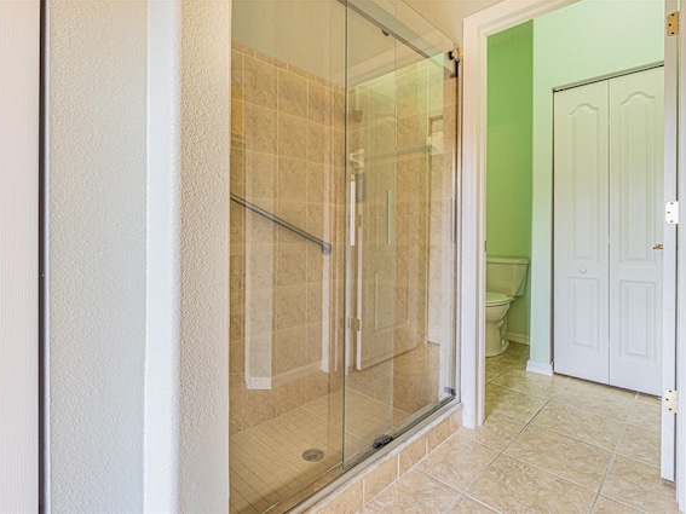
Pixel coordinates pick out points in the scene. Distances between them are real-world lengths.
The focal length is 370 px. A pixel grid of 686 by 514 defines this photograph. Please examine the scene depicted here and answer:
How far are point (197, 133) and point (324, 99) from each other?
4.58 ft

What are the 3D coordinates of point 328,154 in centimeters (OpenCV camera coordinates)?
(-8, -58, 207)

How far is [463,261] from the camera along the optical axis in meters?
1.87

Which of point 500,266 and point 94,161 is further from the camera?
point 500,266

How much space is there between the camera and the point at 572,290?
2528mm

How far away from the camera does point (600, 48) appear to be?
2383mm

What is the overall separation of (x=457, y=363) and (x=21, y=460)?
172cm

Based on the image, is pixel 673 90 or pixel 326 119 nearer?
pixel 673 90

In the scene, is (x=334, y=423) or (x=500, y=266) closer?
(x=334, y=423)

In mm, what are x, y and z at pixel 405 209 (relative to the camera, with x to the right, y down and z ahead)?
(349, -260, 2001)

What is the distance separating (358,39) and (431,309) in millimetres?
1453

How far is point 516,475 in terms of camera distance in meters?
1.47

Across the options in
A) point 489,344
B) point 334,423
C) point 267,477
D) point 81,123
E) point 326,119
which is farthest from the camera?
point 489,344

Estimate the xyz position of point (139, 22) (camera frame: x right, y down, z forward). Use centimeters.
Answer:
(-45, -52, 82)

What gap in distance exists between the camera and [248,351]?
1732mm

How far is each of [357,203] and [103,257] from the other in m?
1.28

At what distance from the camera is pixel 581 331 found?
8.18 ft

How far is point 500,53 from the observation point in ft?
11.4

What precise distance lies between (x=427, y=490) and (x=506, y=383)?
1304 millimetres

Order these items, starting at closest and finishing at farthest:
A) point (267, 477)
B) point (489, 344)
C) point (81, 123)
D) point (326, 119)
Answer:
point (81, 123) → point (267, 477) → point (326, 119) → point (489, 344)

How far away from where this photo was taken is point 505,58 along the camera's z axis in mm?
3441

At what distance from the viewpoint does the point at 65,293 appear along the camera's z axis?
0.73 meters

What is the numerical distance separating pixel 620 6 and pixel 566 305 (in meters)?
1.99
